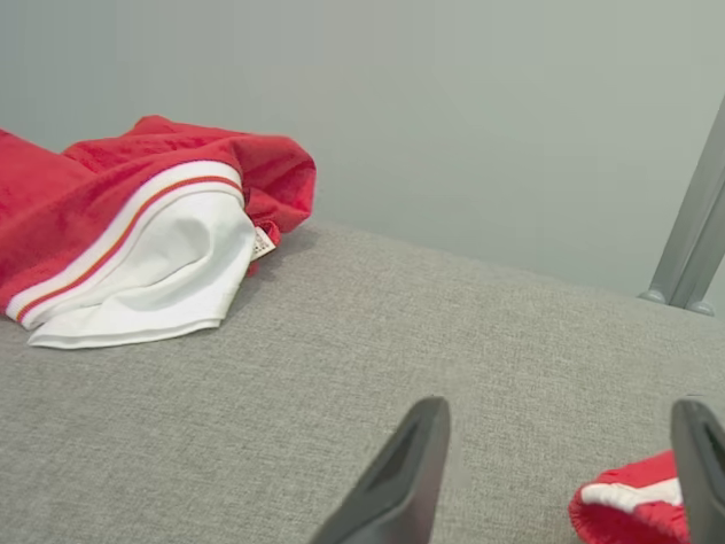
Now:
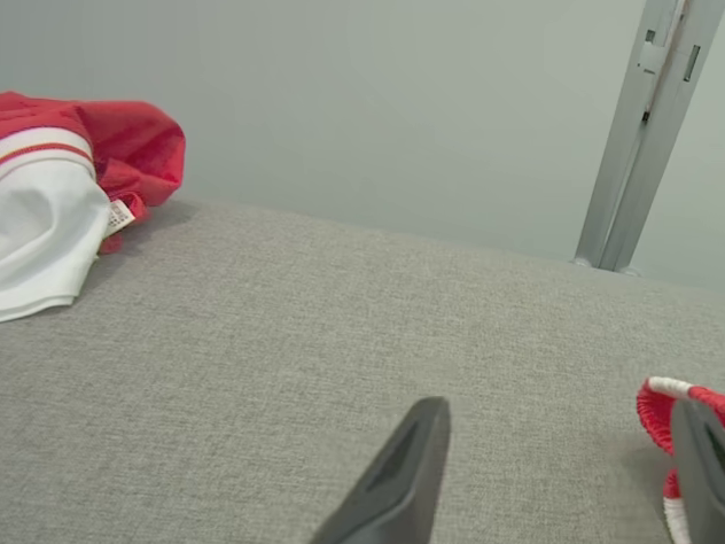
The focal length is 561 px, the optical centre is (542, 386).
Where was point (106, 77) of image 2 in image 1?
[221, 96]
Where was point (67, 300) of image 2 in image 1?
[215, 322]
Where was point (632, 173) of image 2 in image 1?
[714, 212]
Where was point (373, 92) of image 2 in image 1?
[469, 123]
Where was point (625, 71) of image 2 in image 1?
[716, 114]
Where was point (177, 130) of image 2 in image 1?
[310, 162]
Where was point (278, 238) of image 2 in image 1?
[393, 268]
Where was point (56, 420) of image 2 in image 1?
[214, 441]
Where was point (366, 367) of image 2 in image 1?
[487, 406]
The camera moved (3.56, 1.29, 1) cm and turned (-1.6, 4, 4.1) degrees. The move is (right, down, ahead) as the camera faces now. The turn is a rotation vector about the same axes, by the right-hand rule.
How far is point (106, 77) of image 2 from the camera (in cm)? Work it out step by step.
Same point in image 1: (221, 96)
Lens distortion: too large to triangulate
Depth by eye ≈ 56.4 cm
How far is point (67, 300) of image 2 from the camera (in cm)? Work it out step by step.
Same point in image 1: (215, 322)
Lens distortion: too large to triangulate
Depth by eye ≈ 24.2 cm
